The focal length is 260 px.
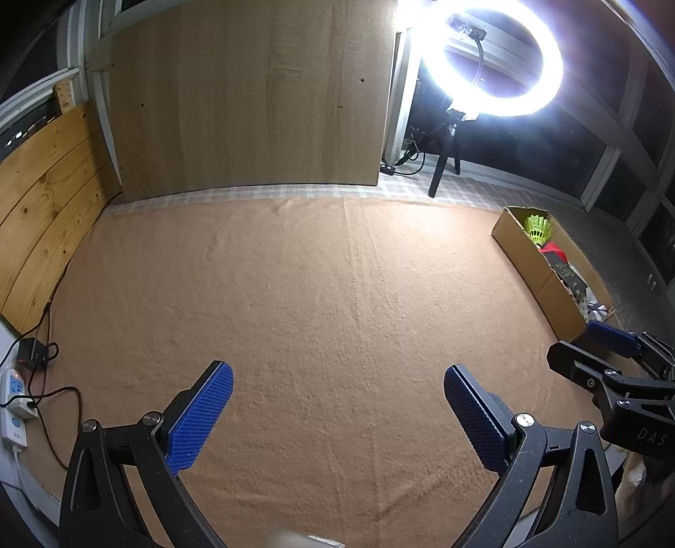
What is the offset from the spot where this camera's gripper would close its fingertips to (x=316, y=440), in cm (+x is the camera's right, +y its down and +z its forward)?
(-2.0, 10.4, 7.8)

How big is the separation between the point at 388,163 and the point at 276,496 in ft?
2.06

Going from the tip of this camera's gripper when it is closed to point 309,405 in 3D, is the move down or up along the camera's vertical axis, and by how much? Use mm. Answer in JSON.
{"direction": "down", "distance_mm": 76}

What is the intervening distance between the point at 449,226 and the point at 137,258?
1.722 feet

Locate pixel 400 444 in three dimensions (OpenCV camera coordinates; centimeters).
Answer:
(5.8, 14.8, 20.9)

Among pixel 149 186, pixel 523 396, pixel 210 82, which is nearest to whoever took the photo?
pixel 523 396

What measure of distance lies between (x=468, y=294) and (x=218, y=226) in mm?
387

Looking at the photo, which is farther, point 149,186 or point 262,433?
point 149,186

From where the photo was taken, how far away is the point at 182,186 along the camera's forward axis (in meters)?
0.42

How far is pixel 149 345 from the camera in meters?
0.24

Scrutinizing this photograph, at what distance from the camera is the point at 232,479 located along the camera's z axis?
0.569 feet

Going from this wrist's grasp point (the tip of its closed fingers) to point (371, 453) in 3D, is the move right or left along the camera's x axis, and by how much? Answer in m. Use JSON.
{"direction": "right", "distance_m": 0.030}

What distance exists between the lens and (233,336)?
0.866 ft

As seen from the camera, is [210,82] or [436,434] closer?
[436,434]

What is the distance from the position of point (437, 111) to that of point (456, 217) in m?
0.24

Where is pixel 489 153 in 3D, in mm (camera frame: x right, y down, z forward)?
(423, -380, 570)

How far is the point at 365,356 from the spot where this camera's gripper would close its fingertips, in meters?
0.14

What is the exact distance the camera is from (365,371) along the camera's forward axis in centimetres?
25.5

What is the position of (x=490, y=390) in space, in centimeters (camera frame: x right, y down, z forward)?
(17.3, 11.7, 24.5)

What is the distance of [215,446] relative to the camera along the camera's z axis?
19.1cm

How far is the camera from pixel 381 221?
1.320 feet

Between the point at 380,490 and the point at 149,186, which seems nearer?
the point at 380,490

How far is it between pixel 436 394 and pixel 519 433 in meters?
0.20

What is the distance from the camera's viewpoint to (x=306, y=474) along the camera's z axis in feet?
0.61

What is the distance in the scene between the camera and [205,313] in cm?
27.6

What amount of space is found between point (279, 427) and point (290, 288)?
16.2cm

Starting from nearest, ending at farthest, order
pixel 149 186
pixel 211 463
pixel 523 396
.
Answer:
pixel 211 463 < pixel 523 396 < pixel 149 186
